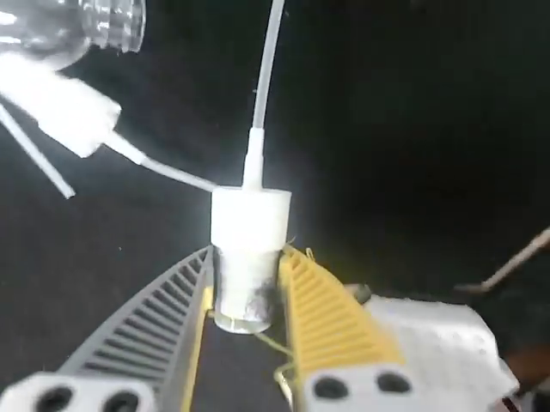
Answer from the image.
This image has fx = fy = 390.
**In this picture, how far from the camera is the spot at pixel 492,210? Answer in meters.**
0.170 meters

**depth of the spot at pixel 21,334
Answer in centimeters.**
20.6 centimeters

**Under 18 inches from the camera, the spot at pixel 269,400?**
yes

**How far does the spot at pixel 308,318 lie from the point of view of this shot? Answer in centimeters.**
9.6 centimeters

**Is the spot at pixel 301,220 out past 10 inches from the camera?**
no

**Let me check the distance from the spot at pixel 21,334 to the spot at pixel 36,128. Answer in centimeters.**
11.4 centimeters

